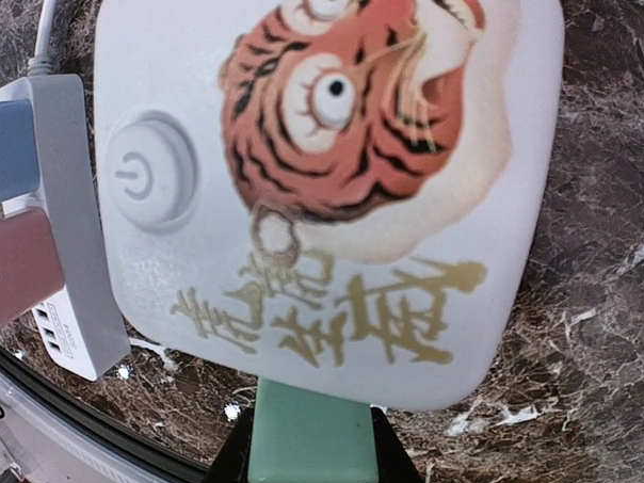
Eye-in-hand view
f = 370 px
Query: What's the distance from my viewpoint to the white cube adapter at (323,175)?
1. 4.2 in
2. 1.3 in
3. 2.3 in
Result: 2
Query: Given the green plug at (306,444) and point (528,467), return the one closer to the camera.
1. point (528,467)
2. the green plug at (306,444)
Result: 2
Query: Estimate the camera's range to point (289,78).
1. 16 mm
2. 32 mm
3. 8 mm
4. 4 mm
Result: 2
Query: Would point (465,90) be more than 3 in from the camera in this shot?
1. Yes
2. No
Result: 2
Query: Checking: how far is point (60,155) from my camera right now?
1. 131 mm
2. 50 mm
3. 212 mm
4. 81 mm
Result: 1
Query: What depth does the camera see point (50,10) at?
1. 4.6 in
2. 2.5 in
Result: 1
